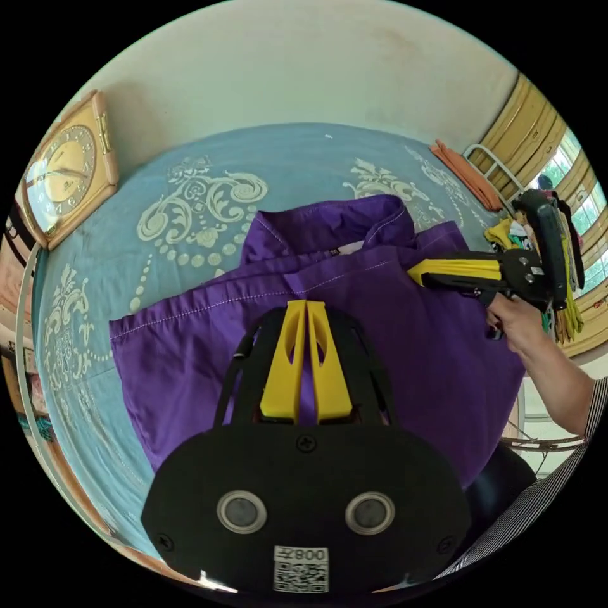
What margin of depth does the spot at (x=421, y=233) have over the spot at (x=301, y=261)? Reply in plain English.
My estimate is 48 millimeters.
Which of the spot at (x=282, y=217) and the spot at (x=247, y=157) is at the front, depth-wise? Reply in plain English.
The spot at (x=282, y=217) is nearer.
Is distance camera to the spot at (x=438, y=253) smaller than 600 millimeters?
yes
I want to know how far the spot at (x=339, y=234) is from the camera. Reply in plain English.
Approximately 301 millimeters.
